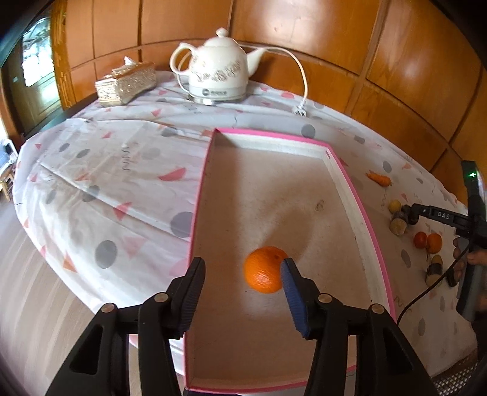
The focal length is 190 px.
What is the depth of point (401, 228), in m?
0.209
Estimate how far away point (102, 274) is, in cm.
14.0
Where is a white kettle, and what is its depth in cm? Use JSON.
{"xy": [218, 72], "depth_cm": 31.7}
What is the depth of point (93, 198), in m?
0.185
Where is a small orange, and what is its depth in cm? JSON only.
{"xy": [262, 263], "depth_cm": 13.2}
